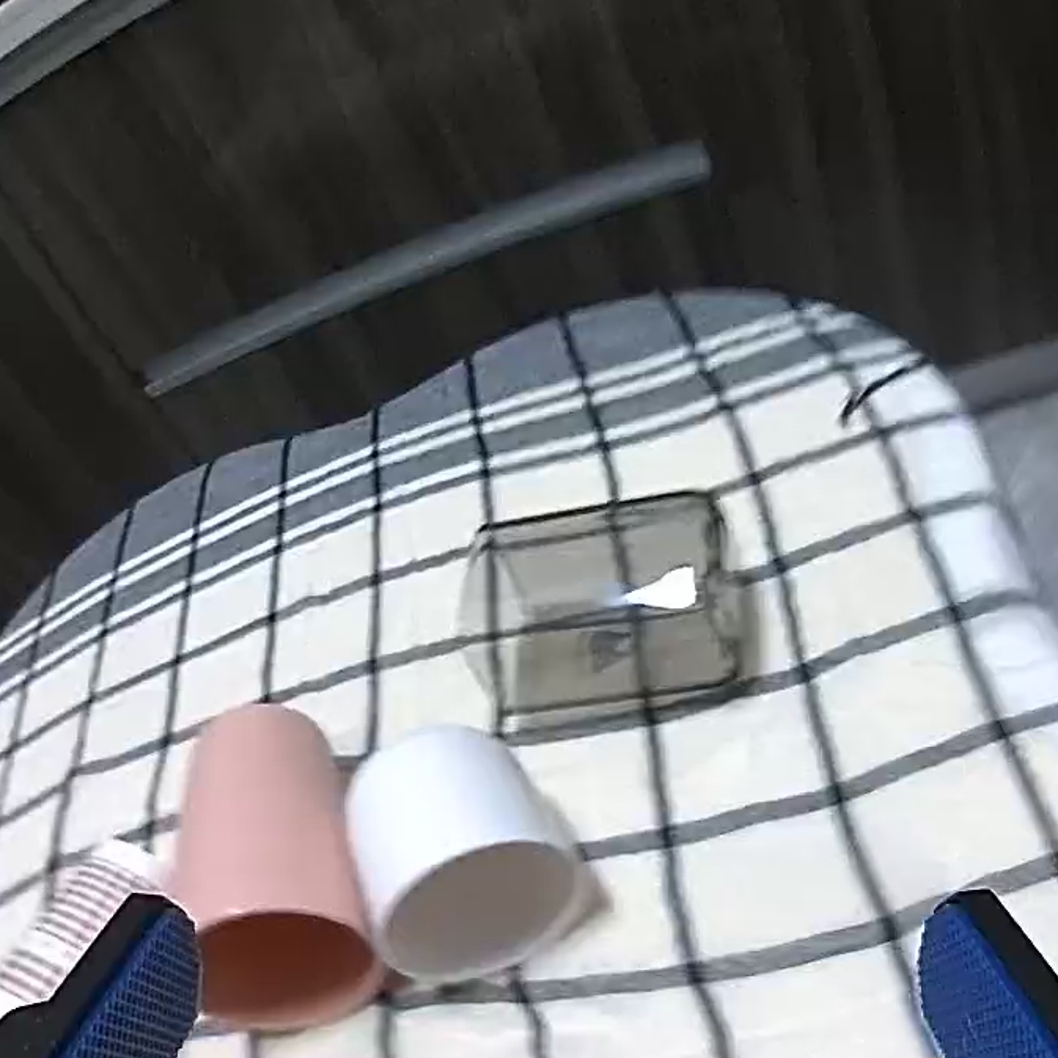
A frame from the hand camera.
**To make space for a caption beside the pink cup near (260, 873), away from the white cup near (469, 873), should the image be padded on the right or left edge?**
Left

**Which way should the pink cup near (260, 873) slide to reach the farther side edge of the photo, right or left?**
Right

